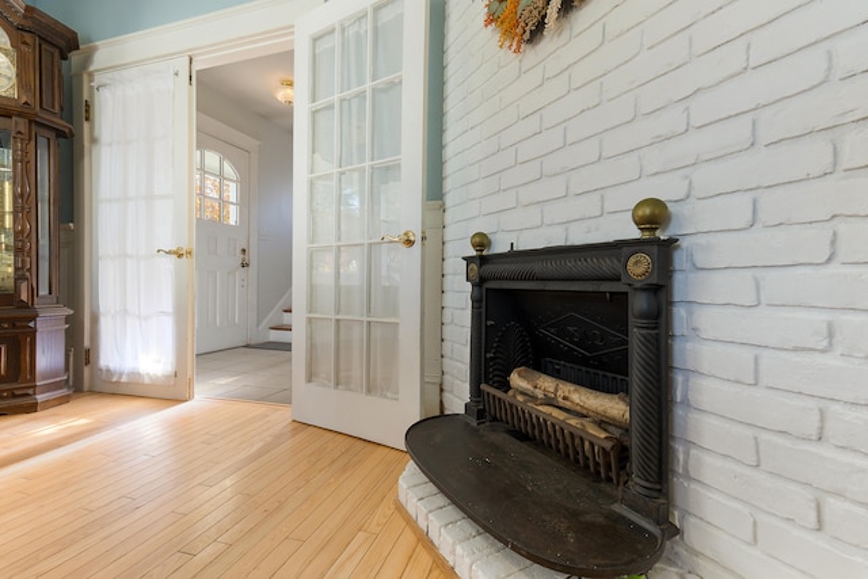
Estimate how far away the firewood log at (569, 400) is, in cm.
112.9
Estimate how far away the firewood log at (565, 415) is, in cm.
106.9
